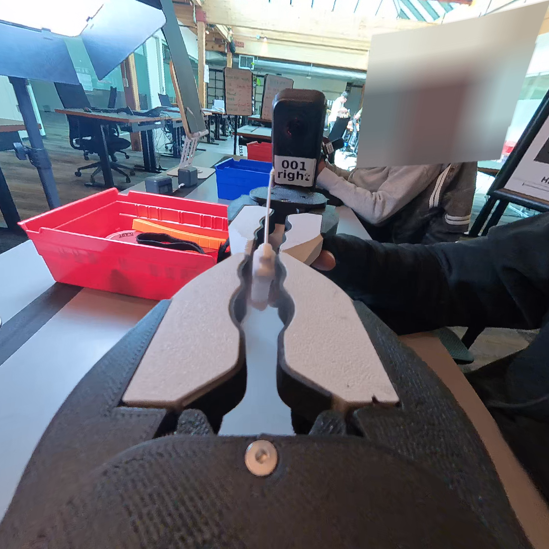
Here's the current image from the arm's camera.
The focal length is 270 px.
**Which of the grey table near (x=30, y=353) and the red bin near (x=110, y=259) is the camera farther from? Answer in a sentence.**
For the grey table near (x=30, y=353) versus the red bin near (x=110, y=259), the deeper object is the red bin.

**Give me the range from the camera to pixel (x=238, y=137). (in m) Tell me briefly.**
Pixel (x=238, y=137) sits 2.79 metres from the camera.

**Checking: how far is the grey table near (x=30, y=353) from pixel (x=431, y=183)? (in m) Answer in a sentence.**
The Euclidean distance from the grey table near (x=30, y=353) to pixel (x=431, y=183) measures 1.15 metres.

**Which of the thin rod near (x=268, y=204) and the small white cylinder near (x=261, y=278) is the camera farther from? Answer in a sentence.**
Ranking the thin rod near (x=268, y=204) and the small white cylinder near (x=261, y=278) by depth, the farther comes out as the thin rod.

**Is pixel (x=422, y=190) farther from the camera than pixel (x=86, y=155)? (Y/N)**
N.

